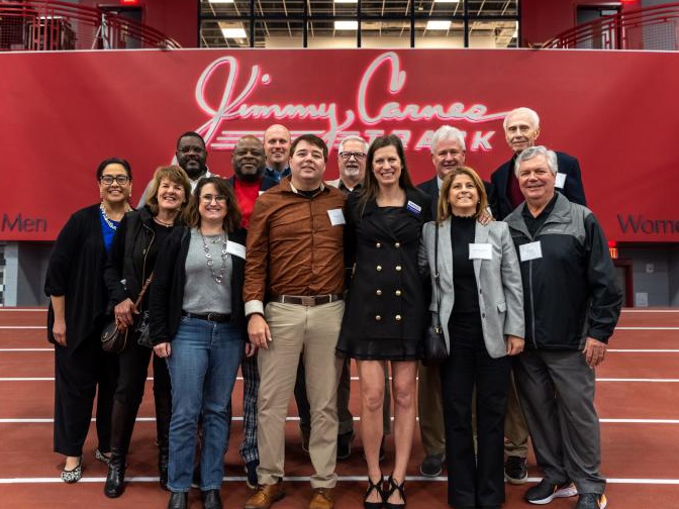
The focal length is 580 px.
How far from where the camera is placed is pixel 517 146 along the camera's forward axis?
361cm

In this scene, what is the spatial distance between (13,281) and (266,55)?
5.84 m

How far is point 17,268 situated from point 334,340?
892 centimetres

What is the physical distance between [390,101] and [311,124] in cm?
138

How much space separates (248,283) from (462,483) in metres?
1.51

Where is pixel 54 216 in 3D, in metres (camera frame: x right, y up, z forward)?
(-4.75, 0.63, 9.73)

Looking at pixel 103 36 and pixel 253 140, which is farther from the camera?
pixel 103 36

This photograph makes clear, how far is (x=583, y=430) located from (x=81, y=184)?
29.6ft

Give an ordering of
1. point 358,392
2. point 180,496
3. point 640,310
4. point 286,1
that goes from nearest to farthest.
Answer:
1. point 180,496
2. point 358,392
3. point 640,310
4. point 286,1

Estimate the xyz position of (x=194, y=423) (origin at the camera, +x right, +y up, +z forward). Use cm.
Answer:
(-76, -89, 307)

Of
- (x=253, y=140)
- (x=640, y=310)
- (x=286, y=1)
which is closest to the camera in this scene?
(x=253, y=140)

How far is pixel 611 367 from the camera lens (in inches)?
227

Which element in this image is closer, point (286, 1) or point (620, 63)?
point (620, 63)

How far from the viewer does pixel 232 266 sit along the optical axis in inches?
123

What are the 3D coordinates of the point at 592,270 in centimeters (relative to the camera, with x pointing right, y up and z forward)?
(130, -8, 300)

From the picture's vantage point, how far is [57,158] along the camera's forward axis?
9.75 m

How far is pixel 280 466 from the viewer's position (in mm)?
3128

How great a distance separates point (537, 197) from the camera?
3.09 m

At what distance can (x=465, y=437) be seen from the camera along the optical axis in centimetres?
300

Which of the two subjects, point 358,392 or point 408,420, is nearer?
point 408,420

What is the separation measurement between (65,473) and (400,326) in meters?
2.20

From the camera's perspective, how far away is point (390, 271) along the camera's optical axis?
300 cm

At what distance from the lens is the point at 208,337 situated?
10.1 feet
